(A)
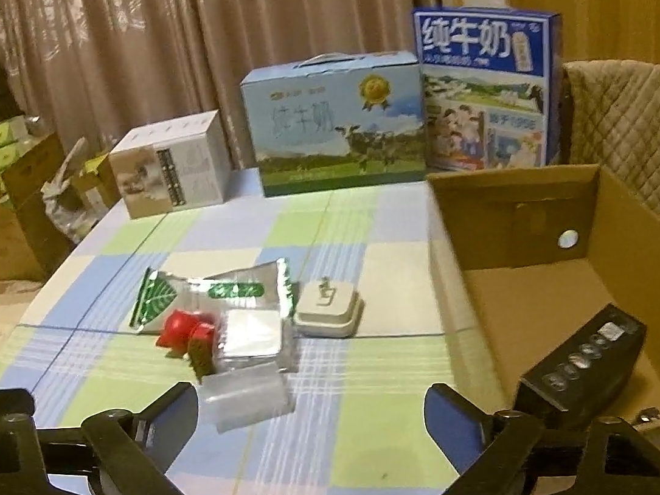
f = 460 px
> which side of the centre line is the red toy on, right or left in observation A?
left
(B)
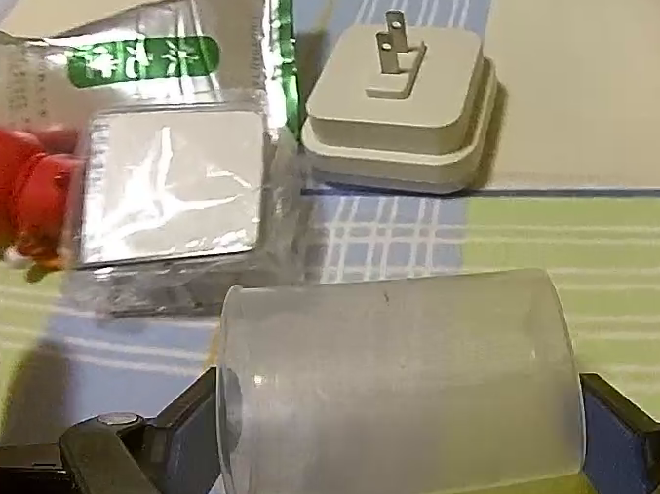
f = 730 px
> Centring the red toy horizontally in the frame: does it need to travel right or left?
right
